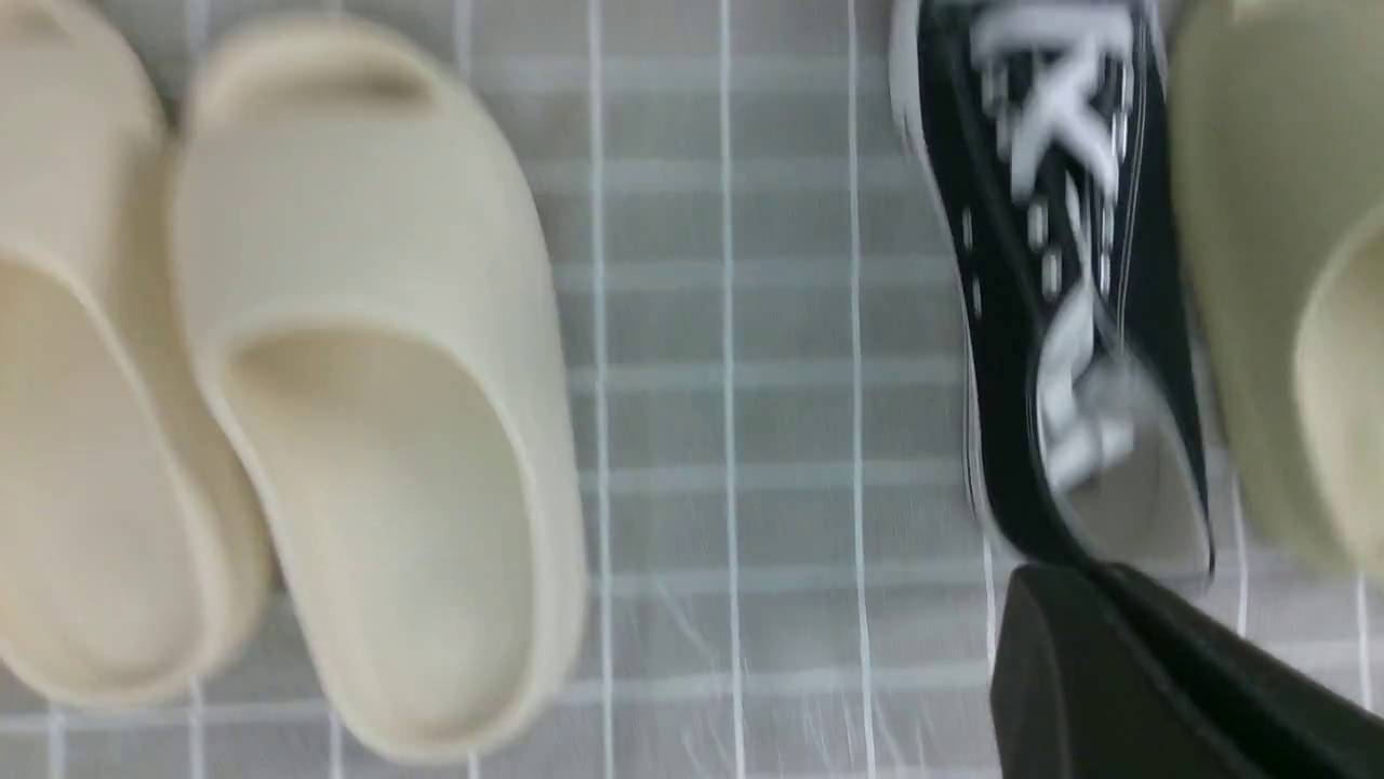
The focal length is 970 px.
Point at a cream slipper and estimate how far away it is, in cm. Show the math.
Pixel: (362, 252)
Edges: (218, 420), (560, 350)
Size in pixels = √((560 - 218)² + (420 - 350)²) = 349 px
Real size ≈ 10.4 cm
Distance = focal length × real size / size in pixels = 970 × 10.4 / 349 = 28.9 cm
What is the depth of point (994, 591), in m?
0.349
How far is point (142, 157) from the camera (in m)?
0.302
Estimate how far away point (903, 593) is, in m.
0.347
